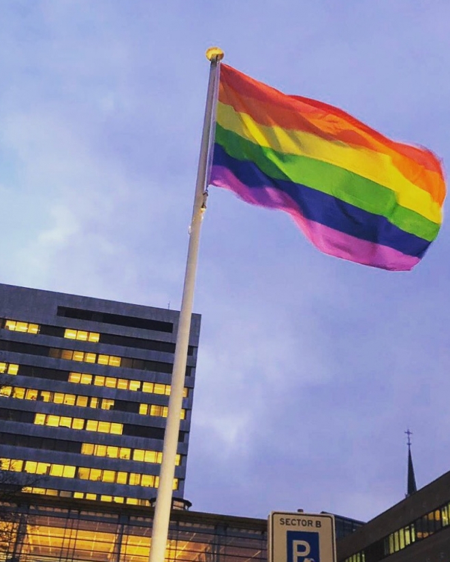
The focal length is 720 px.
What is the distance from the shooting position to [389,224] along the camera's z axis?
42.2 ft

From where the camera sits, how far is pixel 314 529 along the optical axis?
5905mm

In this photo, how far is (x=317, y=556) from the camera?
5784mm

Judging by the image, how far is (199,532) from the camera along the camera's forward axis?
64953 millimetres

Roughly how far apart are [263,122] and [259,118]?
9 cm

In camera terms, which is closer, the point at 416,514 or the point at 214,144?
the point at 214,144

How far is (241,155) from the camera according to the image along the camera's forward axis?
12.4 metres

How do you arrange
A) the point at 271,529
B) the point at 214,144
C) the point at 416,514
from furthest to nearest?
the point at 416,514 > the point at 214,144 > the point at 271,529

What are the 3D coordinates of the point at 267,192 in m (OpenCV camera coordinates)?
(0.73, -1.53, 12.41)

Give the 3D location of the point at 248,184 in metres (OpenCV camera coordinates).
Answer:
(0.41, -1.64, 12.32)

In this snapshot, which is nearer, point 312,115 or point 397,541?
point 312,115

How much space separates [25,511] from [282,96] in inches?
2329

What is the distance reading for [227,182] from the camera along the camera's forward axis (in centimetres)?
1208

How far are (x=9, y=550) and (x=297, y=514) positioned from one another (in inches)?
2393

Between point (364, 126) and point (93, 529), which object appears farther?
point (93, 529)

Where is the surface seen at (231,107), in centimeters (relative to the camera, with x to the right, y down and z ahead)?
(11, -303, 1267)

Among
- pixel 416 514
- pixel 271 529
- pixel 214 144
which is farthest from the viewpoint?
pixel 416 514

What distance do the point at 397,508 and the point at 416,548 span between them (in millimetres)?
5205

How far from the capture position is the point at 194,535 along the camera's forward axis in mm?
64638

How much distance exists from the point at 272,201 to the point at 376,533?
189 ft

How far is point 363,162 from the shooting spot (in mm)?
12996

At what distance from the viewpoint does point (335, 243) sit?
40.5 feet

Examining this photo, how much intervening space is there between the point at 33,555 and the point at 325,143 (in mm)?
58245
